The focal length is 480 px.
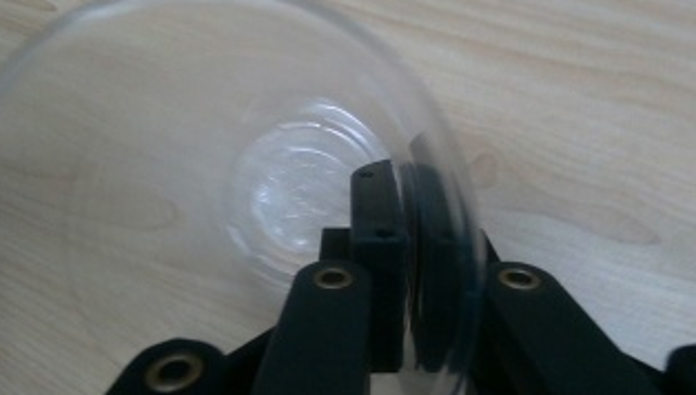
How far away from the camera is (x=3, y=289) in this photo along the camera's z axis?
0.162m

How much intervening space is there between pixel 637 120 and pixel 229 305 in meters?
0.154

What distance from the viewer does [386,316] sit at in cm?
8.2

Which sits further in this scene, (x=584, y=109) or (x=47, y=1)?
(x=47, y=1)

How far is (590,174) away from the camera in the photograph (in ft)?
0.535

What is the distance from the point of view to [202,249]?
163 mm

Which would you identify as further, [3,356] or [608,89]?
[608,89]

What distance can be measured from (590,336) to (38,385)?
15.7 cm

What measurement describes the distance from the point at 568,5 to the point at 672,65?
0.152ft

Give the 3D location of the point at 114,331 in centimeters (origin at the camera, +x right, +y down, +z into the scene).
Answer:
(-7.1, 4.1, 14.7)

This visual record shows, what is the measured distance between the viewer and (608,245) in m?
0.152

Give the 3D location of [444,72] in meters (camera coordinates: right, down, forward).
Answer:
(0.038, -0.049, 0.186)

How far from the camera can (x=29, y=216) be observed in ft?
0.567

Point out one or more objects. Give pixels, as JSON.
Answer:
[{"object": "clear plastic cup", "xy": [156, 191]}]

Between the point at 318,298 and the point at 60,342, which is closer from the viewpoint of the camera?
the point at 318,298

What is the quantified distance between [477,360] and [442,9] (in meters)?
0.163

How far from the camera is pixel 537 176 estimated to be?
0.164 m

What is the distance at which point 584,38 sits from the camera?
0.188 metres
